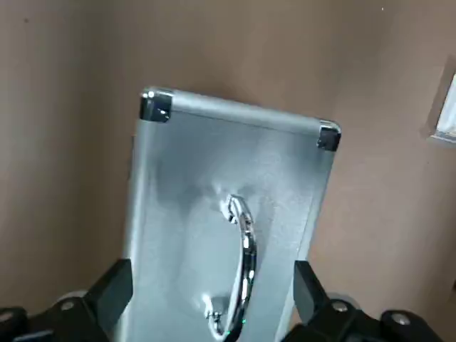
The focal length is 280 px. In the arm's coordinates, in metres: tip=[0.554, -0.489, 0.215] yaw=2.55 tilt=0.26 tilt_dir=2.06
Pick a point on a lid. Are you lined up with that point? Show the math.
Lid: pixel (228, 206)
Going straight down, the gripper lands at: (202, 224)
Gap right in the picture ~ 0.019 m
Gap up in the picture ~ 0.014 m
Picture right, in the arm's axes = (cos(yaw), sin(yaw)) = (cos(2.55), sin(2.55)) = (-0.830, 0.558)
Picture up, in the arm's axes = (-sin(yaw), cos(yaw)) = (-0.558, -0.830)
Move = gap right * picture right + gap up * picture up = 0.019 * (-0.830, 0.558) + 0.014 * (-0.558, -0.830) = (-0.024, -0.001) m
Goal = tip + move = (0.554, -0.489) + (-0.024, -0.001) = (0.530, -0.490) m
Distance to move = sqrt((-0.024)**2 + (-0.001)**2) = 0.024 m
Lined up (within 0.02 m)? 0.024 >= 0.02, so no
